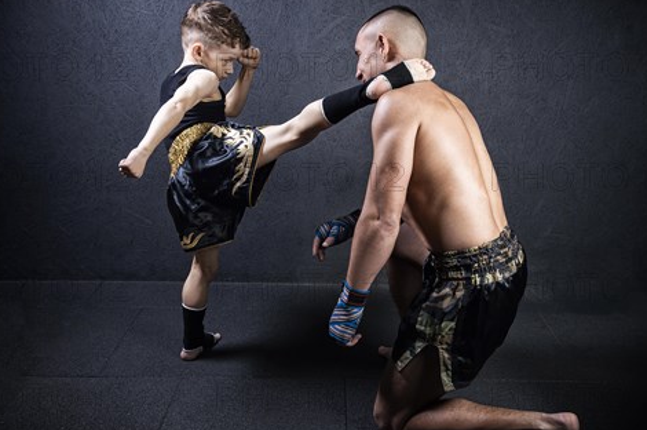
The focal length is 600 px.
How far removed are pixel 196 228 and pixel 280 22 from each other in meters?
1.05

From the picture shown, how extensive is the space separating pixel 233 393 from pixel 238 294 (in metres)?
0.82

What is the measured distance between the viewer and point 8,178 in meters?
2.79

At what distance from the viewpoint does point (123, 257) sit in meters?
2.89

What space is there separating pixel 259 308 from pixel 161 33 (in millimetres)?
1254

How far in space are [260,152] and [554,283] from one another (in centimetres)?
169

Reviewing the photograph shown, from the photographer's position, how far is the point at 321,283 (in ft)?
9.46

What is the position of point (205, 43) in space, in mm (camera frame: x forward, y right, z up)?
(1976, -384, 561)

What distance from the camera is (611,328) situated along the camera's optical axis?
8.14ft

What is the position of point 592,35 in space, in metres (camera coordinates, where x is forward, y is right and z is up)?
(2.59, 1.19, 0.79)

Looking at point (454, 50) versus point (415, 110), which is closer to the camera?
point (415, 110)

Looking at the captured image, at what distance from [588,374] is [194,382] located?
4.62 ft

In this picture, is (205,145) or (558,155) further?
(558,155)

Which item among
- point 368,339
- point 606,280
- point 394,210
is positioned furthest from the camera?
point 606,280

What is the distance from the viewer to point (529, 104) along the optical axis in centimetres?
266

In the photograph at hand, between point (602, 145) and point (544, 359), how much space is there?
1.10 m

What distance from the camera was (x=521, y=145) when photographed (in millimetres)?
2712

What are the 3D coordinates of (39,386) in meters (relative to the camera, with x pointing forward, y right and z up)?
(2.05, -0.95, -0.57)

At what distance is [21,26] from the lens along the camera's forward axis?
2.62m

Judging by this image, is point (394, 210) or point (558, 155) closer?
point (394, 210)

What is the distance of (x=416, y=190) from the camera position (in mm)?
1644

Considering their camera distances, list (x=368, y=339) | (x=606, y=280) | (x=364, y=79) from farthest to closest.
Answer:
1. (x=606, y=280)
2. (x=368, y=339)
3. (x=364, y=79)

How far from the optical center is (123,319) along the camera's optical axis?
8.32 ft
